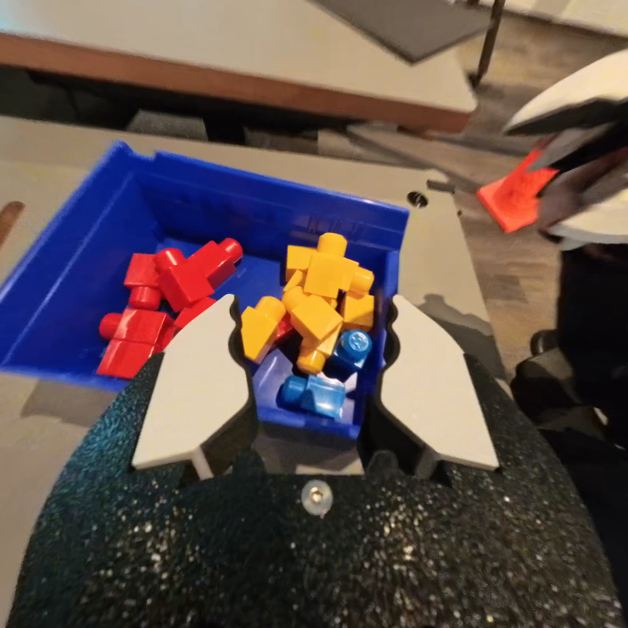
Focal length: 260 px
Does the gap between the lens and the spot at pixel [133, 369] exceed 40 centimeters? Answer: Nope
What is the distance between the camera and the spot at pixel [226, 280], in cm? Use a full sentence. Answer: Measured from the camera, the spot at pixel [226, 280] is 31.0 centimeters away.
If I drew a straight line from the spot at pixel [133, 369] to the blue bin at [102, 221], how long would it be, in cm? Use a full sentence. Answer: The estimated distance from the blue bin at [102, 221] to the spot at pixel [133, 369] is 13.4 centimeters.
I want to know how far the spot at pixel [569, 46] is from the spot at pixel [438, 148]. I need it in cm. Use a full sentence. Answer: The 3D distance between the spot at pixel [569, 46] and the spot at pixel [438, 148] comes to 260.5 centimeters.
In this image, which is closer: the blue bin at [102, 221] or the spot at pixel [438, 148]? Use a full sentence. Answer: Of the blue bin at [102, 221] and the spot at pixel [438, 148], the one in front from the camera's view is the blue bin at [102, 221].
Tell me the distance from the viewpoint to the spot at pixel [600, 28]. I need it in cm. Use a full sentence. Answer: The spot at pixel [600, 28] is at a depth of 276.4 centimeters.
